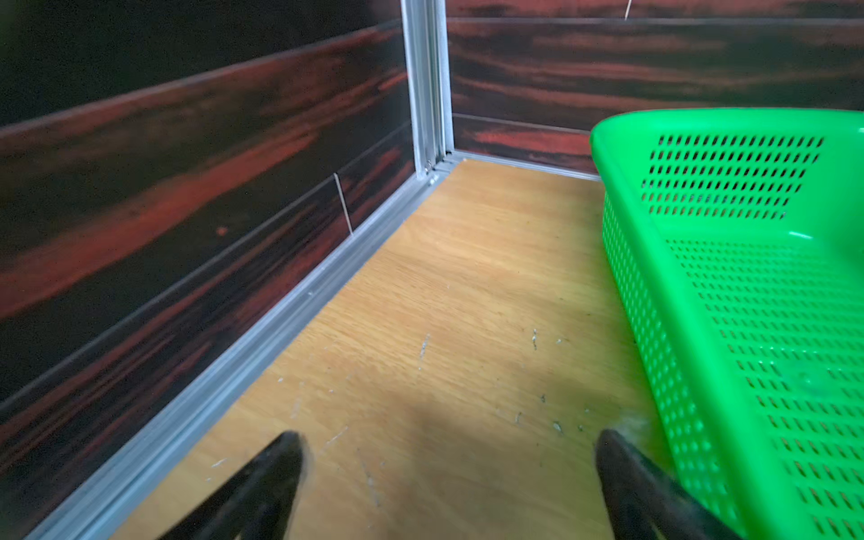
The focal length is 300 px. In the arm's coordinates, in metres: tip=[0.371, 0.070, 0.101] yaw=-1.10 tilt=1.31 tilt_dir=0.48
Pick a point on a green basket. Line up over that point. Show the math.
Green basket: at (733, 212)
Where the gripper would land: (447, 518)
Error right in the image ≈ 0.262 m
Error up in the image ≈ 0.202 m
Image right, in the arm's axes = (cos(yaw), sin(yaw)) = (cos(-1.10), sin(-1.10)) = (0.454, -0.891)
Image up, in the arm's axes = (-sin(yaw), cos(yaw)) = (0.891, 0.454)
Move = error right * image right + error up * image up = 0.262 * (0.454, -0.891) + 0.202 * (0.891, 0.454) = (0.299, -0.142) m
New position = tip + move = (0.371, 0.070) + (0.299, -0.142) = (0.670, -0.072) m
Length of the move = sqrt(0.299^2 + (-0.142)^2) = 0.331 m
Lined up before the move (within 0.02 m)? 0.331 >= 0.02, so no
